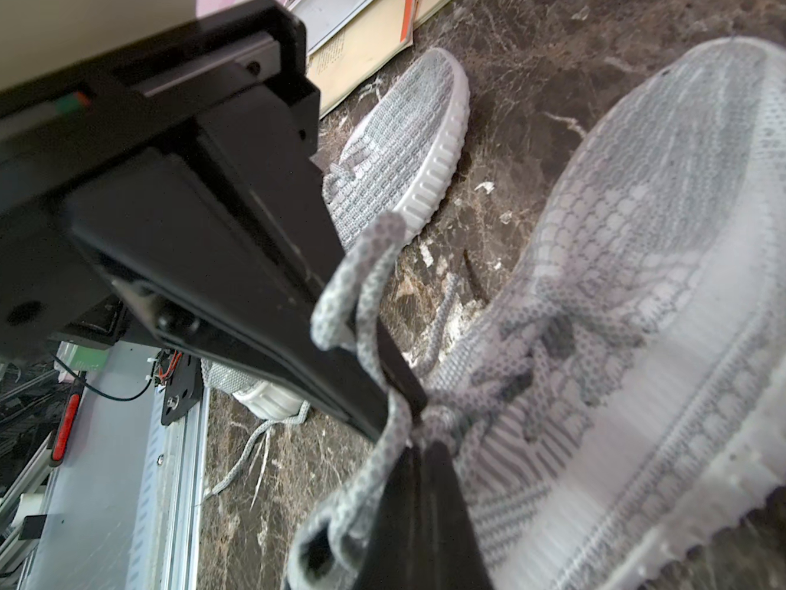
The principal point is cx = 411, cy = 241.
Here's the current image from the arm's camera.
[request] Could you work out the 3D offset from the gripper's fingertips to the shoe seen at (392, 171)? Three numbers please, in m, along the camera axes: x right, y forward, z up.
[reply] (-0.013, 0.134, 0.089)
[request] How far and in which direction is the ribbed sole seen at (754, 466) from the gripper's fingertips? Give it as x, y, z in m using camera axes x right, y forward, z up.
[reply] (0.084, 0.003, -0.001)
